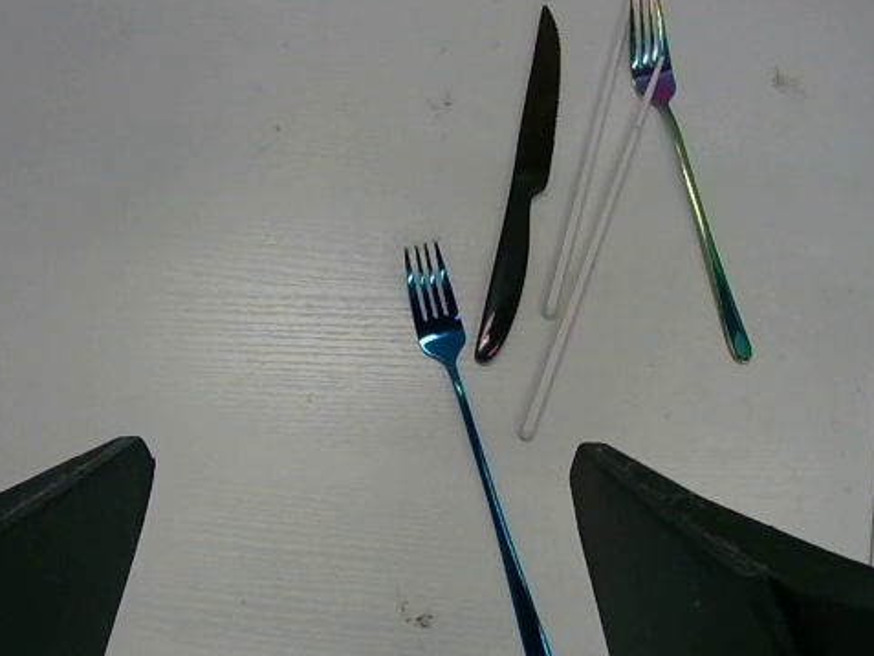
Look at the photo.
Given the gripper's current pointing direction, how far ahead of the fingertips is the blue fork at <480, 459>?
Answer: 0.109 metres
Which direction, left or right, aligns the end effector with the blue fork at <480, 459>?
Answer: right
